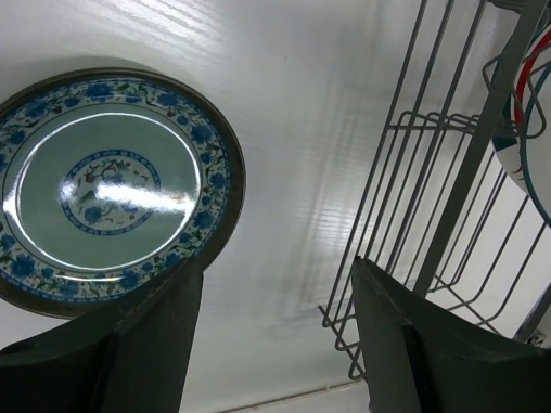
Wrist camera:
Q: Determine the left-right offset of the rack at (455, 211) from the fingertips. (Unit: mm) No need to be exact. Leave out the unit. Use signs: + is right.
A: +99
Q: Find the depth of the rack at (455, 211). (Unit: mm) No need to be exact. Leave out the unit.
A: 242
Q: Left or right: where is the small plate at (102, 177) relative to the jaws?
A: left
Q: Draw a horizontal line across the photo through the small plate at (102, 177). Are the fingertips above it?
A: no
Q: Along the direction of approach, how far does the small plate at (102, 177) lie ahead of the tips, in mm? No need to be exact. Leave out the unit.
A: 83
